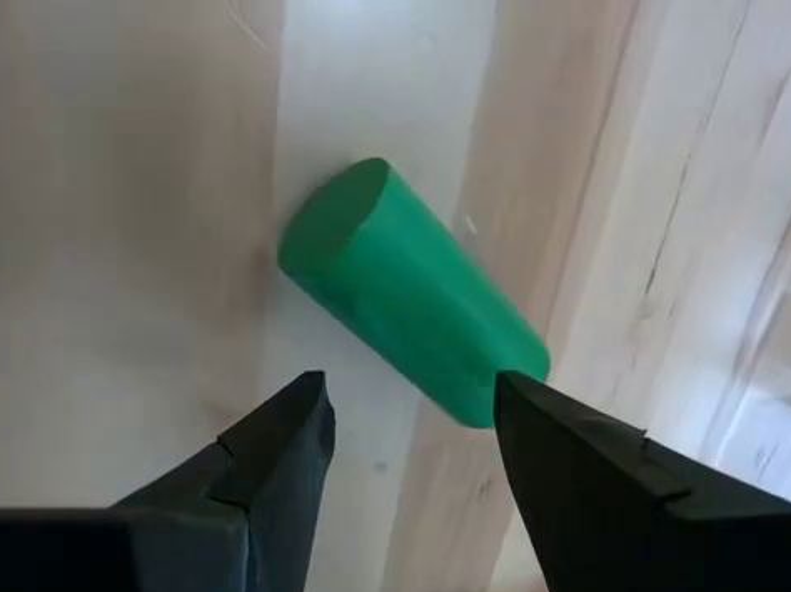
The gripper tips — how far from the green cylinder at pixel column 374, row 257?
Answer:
31mm in a straight line.
